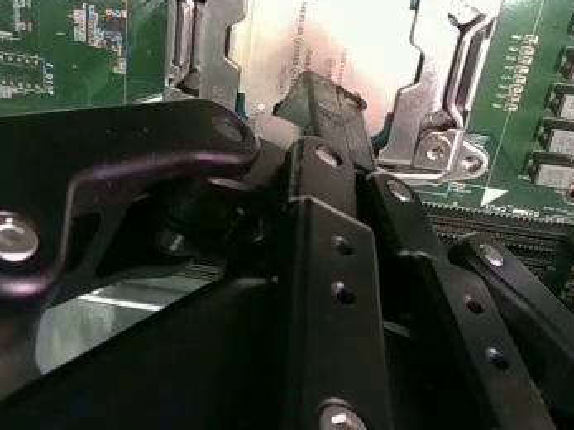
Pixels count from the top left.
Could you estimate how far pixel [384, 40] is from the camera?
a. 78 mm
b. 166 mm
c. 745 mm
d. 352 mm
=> b
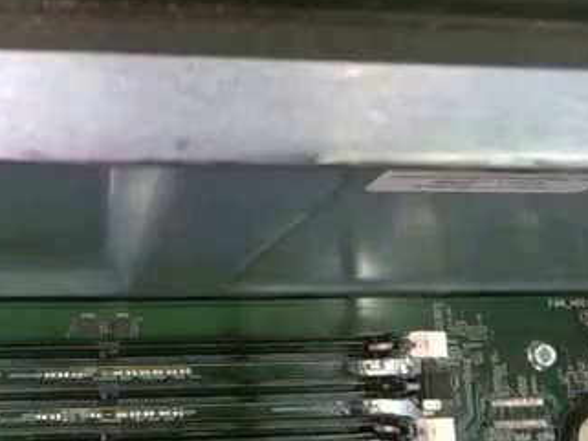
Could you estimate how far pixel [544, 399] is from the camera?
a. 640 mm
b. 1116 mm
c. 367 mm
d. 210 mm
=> d
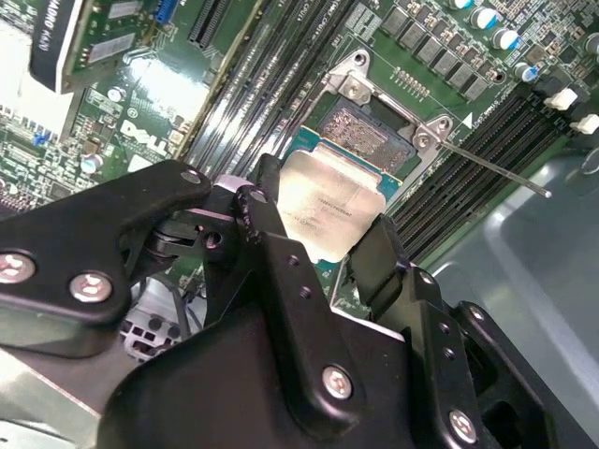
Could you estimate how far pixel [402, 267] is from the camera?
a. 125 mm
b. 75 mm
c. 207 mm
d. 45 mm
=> a
